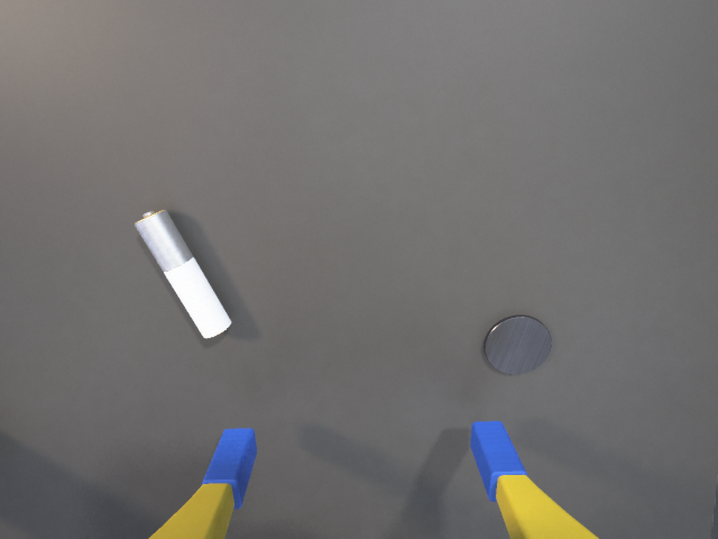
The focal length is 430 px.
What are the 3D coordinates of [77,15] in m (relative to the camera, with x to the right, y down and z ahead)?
(-0.080, -0.072, 0.123)

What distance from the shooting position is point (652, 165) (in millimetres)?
134

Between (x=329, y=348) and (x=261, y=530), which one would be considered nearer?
(x=329, y=348)

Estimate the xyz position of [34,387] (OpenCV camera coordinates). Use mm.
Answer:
(-126, 46, 168)

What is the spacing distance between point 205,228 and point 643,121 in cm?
14.0

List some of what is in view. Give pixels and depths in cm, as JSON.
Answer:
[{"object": "coin", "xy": [517, 344], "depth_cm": 15.4}, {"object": "battery", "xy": [183, 273], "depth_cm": 13.9}]

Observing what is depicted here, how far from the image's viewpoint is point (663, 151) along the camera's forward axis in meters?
0.132

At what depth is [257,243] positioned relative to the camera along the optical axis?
145 millimetres

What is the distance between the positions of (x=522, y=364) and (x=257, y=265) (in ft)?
0.331

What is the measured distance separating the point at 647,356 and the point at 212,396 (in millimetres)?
163

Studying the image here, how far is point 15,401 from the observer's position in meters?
0.170

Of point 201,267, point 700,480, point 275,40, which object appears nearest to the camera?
point 275,40

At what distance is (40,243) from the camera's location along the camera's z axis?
14.7 centimetres

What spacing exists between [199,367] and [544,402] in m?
0.132

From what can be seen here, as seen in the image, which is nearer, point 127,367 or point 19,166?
point 19,166

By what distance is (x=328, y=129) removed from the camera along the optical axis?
13.2cm

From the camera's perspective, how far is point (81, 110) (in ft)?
0.433

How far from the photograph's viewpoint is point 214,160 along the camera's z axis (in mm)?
136
